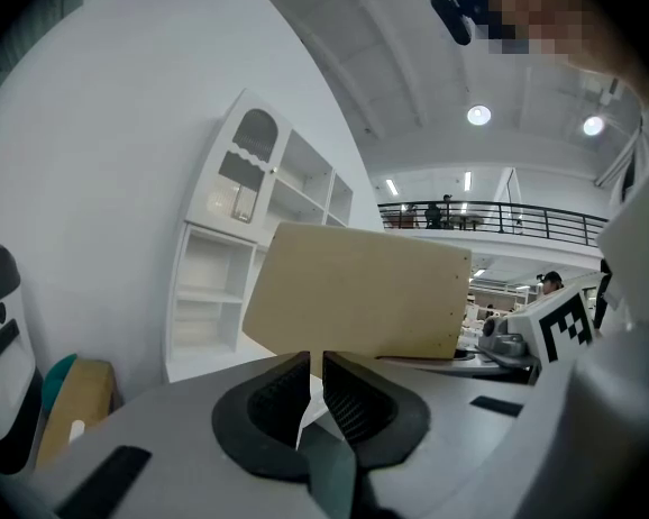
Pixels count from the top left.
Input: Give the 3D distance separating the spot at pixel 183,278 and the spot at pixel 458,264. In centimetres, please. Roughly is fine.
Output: 90 cm
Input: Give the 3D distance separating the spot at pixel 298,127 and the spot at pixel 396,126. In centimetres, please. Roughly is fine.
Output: 345 cm
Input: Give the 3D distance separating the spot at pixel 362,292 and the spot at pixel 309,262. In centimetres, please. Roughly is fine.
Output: 6 cm
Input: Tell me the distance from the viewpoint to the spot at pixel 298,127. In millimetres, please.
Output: 1009 mm
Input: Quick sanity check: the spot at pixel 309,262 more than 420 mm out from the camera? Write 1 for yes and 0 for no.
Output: 0
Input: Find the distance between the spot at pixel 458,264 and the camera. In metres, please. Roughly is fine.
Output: 0.12 m
